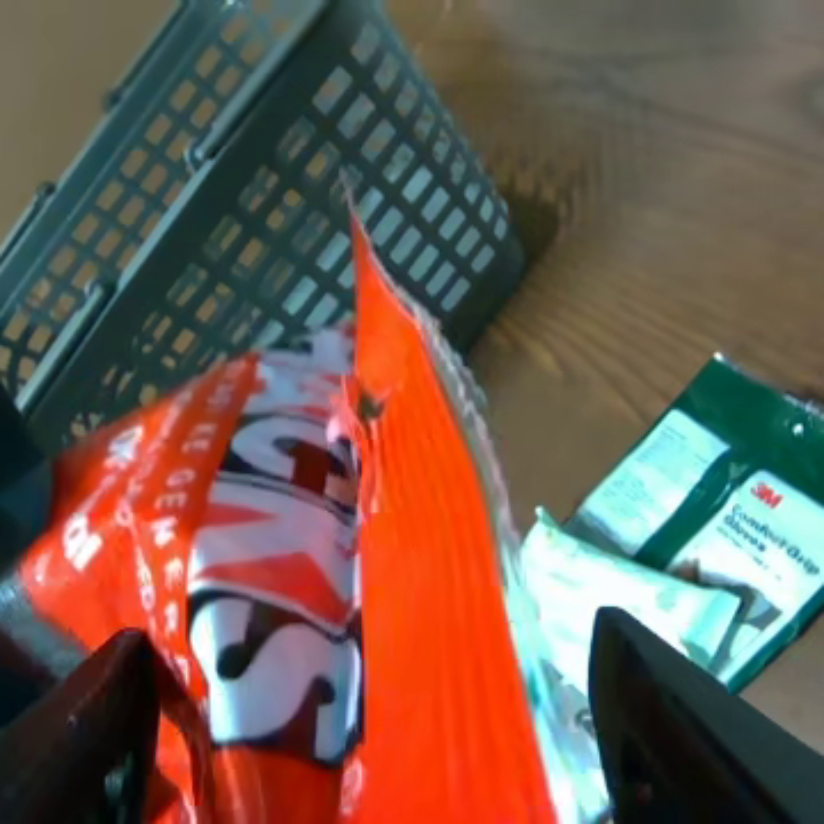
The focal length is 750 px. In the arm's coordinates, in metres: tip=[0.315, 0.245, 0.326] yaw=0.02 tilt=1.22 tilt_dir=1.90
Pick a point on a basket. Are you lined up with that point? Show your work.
Basket: at (170, 262)
Where the gripper would land if lowered vertically: (353, 681)
Error right in the image ≈ -0.197 m
Error up in the image ≈ 0.296 m
Image right, in the arm's axes = (cos(yaw), sin(yaw)) = (cos(0.02), sin(0.02)) = (1.000, 0.020)
Image up, in the arm's axes = (-sin(yaw), cos(yaw)) = (-0.020, 1.000)
Move = error right * image right + error up * image up = -0.197 * (1.000, 0.020) + 0.296 * (-0.020, 1.000) = (-0.203, 0.292) m
Target = tip + move = (0.315, 0.245) + (-0.203, 0.292) = (0.112, 0.537) m
Length of the move = sqrt((-0.203)^2 + 0.292^2) = 0.356 m
Lined up (within 0.02 m)? 0.356 >= 0.02, so no
